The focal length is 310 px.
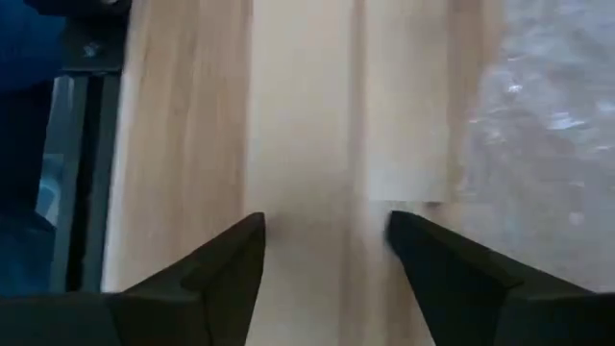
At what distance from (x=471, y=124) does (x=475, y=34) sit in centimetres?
3.4

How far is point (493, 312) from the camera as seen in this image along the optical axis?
0.06 metres

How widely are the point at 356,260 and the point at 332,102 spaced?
56mm

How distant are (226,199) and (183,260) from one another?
0.145 feet

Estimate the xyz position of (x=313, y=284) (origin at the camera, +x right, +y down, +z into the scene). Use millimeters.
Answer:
(2, 37, 105)

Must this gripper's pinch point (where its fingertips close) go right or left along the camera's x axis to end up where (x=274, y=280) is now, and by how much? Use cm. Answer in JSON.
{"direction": "left", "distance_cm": 2.2}

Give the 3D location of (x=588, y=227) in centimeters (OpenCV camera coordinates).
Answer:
(9.4, 1.8, 10.3)

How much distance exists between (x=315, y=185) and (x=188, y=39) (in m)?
0.07

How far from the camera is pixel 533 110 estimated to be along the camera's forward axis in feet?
0.36

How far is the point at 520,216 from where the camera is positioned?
10.5 cm

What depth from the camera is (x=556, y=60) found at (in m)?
0.11

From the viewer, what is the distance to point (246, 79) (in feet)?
0.38

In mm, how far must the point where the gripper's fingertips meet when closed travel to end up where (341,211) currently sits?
6

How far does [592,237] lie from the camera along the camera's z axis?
0.10m

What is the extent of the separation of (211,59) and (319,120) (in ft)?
0.15

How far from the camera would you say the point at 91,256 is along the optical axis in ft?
0.36

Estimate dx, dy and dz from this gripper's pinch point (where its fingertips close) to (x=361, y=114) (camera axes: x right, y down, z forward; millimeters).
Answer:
(9, -40, 2)

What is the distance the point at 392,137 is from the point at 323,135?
2.4 centimetres

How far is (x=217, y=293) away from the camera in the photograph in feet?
0.20

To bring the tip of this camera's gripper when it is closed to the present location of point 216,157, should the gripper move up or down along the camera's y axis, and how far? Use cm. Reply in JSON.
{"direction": "up", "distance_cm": 2.5}

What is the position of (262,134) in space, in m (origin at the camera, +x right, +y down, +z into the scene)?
(-0.016, -0.015, 0.113)

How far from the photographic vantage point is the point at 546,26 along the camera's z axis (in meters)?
0.11
